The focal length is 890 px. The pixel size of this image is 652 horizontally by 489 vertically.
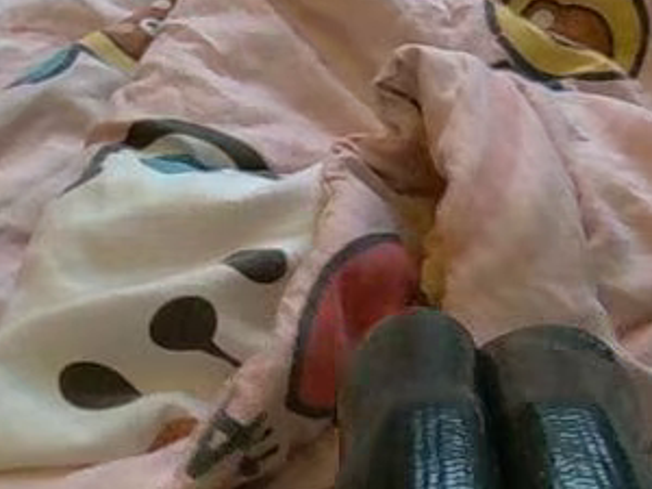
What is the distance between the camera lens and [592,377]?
78mm

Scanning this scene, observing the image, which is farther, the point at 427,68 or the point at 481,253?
the point at 427,68

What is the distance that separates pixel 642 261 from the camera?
240 millimetres

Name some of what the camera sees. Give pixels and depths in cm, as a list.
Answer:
- quilt (579, 144): 26.5 cm

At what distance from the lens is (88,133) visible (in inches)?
13.32

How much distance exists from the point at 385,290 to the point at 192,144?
4.10 inches

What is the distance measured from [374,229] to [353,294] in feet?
0.08

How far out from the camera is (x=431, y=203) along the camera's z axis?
0.28m

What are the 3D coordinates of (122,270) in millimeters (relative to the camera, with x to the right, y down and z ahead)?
(-60, 8, 266)

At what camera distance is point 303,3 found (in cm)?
35.5

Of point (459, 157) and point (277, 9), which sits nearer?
point (459, 157)

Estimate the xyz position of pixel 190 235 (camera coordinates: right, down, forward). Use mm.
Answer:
(-40, -2, 270)

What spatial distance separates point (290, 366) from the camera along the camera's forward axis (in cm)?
21.2

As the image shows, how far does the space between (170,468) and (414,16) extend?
0.676 ft

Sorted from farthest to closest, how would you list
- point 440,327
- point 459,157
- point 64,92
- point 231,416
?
point 64,92
point 459,157
point 231,416
point 440,327

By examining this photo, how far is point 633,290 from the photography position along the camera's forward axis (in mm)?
235

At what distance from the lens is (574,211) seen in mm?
240

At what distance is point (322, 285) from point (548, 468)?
0.17 m
